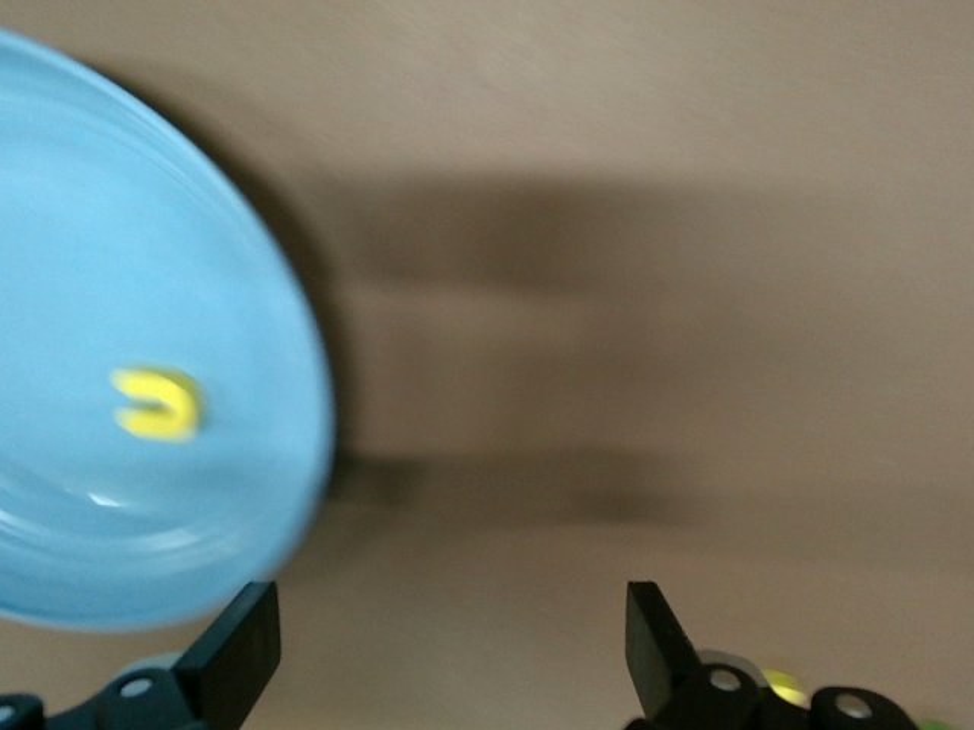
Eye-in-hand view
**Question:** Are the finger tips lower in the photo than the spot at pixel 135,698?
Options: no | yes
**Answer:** no

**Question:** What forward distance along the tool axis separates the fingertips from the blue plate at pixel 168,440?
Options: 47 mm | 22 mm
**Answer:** 47 mm

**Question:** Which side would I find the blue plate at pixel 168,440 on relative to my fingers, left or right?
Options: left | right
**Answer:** left

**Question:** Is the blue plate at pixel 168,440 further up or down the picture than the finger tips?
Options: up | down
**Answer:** up

